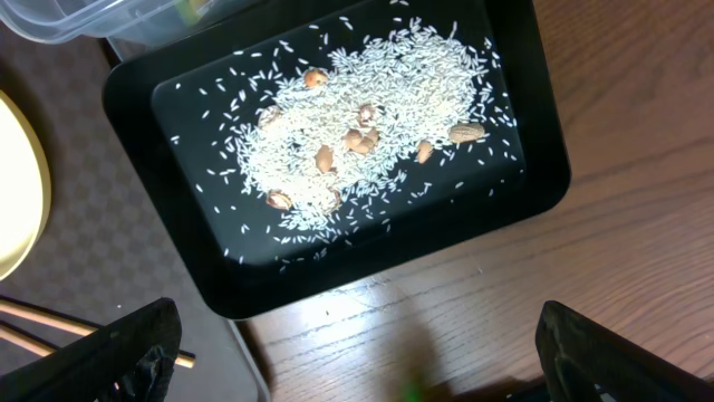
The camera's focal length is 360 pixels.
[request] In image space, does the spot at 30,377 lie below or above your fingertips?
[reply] In the camera image, the spot at 30,377 is below the fingertips.
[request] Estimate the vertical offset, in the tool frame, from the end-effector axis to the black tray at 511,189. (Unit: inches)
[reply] You'd move 1.6 inches down.
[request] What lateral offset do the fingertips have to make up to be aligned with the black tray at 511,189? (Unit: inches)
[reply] Estimate: 4.9 inches to the right.
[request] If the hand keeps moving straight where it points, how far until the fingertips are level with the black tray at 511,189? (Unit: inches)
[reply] Approximately 7.6 inches.
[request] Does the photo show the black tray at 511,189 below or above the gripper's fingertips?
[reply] In the photo, the black tray at 511,189 is above the gripper's fingertips.
